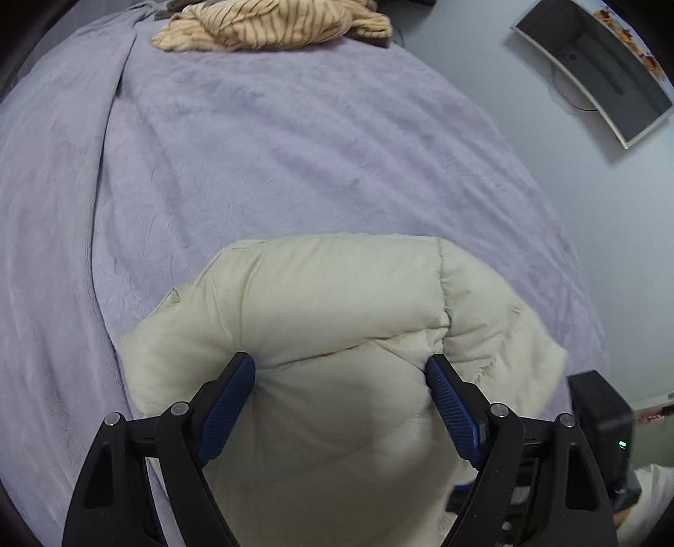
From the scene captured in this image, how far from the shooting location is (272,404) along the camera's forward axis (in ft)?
0.366

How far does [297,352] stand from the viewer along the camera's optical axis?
119mm

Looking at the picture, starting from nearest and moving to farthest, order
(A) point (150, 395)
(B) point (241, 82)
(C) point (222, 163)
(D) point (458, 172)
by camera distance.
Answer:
(A) point (150, 395) < (C) point (222, 163) < (B) point (241, 82) < (D) point (458, 172)

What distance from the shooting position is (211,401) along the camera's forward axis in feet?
0.247

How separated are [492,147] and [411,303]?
1.385 feet

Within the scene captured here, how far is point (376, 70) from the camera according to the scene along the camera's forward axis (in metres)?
0.350

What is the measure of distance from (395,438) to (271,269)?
0.345 ft

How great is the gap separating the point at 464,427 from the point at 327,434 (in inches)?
2.53

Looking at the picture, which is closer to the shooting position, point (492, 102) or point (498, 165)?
point (498, 165)

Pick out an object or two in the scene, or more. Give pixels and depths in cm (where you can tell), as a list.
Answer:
- cream quilted puffer jacket (337, 336): 12.1 cm
- dark monitor (597, 71)

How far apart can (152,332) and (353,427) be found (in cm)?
11.3

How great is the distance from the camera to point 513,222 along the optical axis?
30.7 centimetres

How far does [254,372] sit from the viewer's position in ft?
0.370

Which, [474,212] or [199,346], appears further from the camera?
[474,212]

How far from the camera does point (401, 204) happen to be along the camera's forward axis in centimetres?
25.2

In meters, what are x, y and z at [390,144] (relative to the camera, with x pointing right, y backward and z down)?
(0.064, -0.285, -0.177)

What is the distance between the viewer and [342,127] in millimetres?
268

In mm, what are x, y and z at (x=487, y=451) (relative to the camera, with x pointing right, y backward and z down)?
(45, -58, 50)
